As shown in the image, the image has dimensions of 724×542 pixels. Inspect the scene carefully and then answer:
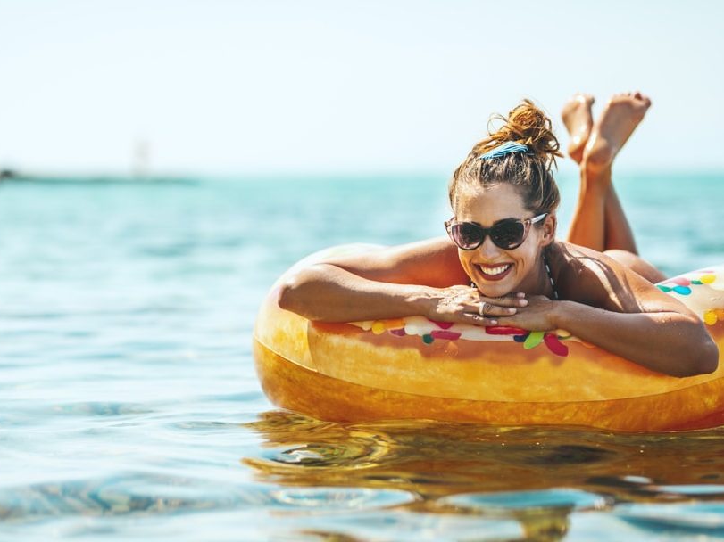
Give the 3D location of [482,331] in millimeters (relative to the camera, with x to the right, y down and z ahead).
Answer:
(502, 251, 4309)

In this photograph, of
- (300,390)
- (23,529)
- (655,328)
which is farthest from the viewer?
(300,390)

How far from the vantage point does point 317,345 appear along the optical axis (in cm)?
458

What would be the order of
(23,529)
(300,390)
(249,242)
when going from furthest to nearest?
(249,242) > (300,390) > (23,529)

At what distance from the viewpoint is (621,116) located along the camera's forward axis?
19.2 feet

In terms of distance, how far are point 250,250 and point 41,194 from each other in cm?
4587

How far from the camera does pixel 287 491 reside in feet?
11.9

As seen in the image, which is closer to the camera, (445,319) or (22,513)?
(22,513)

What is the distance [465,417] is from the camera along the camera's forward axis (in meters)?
4.35

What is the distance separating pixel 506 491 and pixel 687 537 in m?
0.68

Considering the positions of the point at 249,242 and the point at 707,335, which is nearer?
the point at 707,335

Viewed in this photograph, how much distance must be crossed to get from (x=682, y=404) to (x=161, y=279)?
8736mm

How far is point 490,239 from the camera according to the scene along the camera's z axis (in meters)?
4.15

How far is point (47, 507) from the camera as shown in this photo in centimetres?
347

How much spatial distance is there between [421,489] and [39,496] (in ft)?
4.28

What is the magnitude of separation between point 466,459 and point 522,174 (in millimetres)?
1160

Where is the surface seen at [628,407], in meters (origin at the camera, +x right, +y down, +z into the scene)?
(1.11, 0.57, 4.28)

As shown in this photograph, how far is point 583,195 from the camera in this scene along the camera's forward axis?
5.89m

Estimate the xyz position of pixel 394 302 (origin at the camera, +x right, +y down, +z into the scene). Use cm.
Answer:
(14, 13, 438)

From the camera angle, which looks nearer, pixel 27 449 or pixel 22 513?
pixel 22 513

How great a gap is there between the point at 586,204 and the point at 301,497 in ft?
9.84

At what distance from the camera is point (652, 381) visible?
166 inches

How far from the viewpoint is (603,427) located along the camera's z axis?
4342 mm
